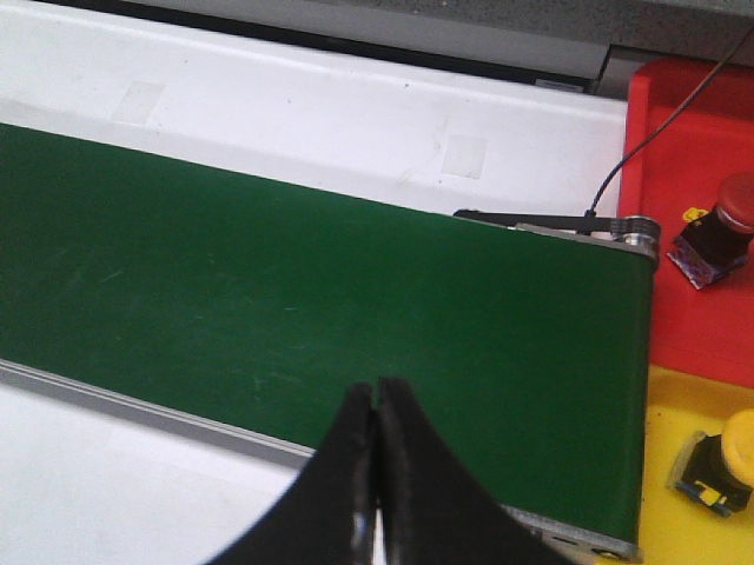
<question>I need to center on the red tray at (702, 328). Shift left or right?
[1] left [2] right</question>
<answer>[2]</answer>
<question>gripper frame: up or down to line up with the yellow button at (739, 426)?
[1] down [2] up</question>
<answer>[1]</answer>
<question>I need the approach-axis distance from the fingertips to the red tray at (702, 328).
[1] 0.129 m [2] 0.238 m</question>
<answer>[2]</answer>
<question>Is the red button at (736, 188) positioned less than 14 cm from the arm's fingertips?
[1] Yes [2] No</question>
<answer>[2]</answer>
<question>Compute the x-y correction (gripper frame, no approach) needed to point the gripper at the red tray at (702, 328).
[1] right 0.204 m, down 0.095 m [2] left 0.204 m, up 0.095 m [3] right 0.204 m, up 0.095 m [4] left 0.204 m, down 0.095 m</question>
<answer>[1]</answer>
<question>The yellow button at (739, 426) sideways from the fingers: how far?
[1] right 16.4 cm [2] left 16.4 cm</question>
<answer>[1]</answer>
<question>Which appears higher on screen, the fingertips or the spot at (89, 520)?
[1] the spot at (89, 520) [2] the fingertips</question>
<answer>[2]</answer>
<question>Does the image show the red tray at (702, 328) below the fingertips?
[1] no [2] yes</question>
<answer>[1]</answer>
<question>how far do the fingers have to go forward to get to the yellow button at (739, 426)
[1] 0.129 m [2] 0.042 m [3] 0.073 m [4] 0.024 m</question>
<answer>[1]</answer>
